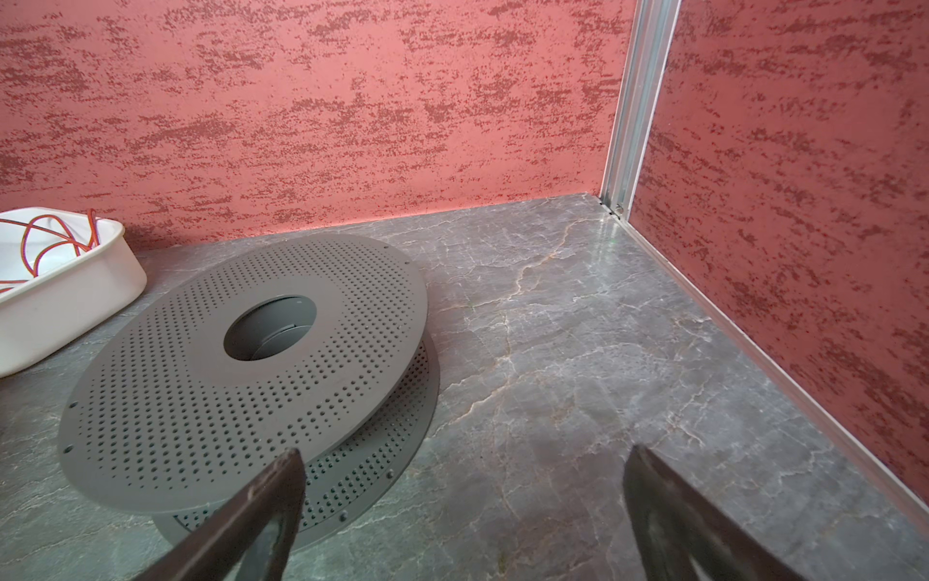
If every pixel's x were replaced by width minus x, which side would the black perforated spool located at (179, 418) land on, right or left?
right

Suppose a camera move to centre the black perforated spool located at (179, 418) is too small. Which side of centre will the black perforated spool located at (179, 418) still be on, right or left?
left

